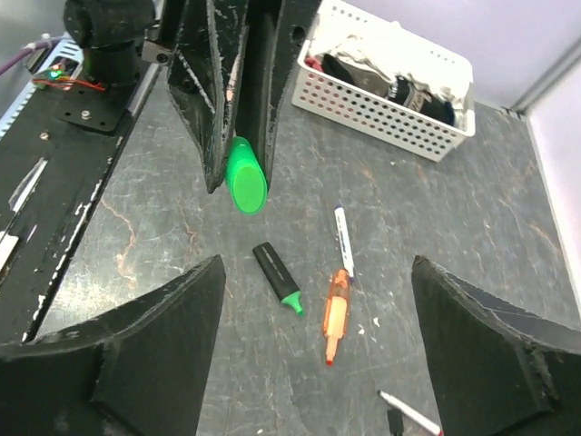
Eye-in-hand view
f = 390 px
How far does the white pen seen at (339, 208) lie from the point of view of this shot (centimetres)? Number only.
54.6
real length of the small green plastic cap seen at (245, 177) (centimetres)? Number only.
3.3
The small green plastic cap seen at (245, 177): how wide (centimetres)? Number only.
1.5
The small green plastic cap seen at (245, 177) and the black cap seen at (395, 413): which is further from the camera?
black cap
